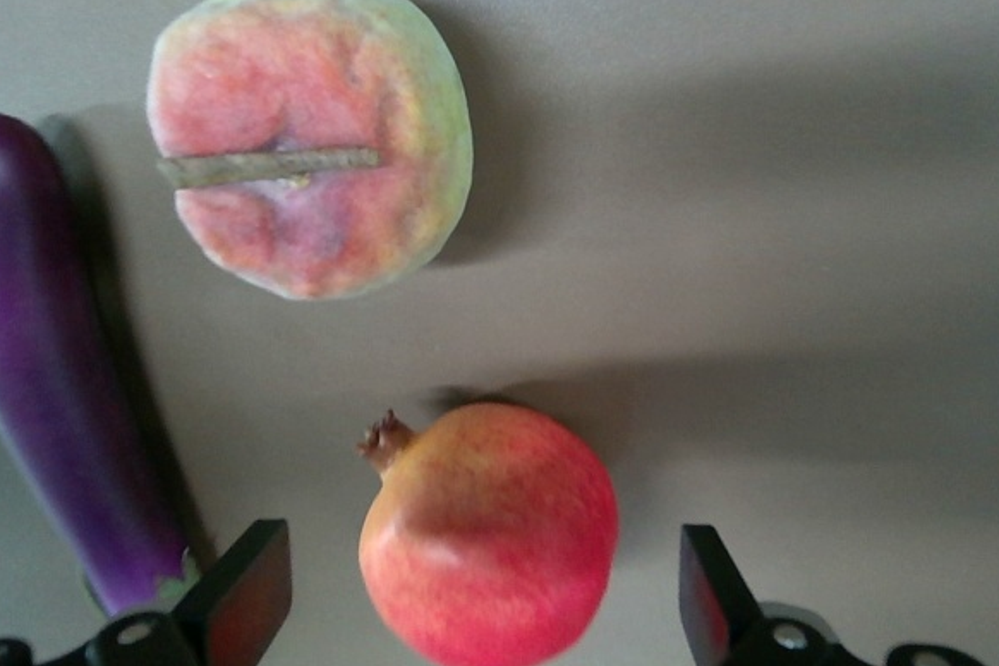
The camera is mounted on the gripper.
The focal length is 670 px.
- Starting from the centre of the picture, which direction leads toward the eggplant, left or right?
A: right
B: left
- B: left
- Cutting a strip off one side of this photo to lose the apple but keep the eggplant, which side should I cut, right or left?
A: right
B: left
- A: right
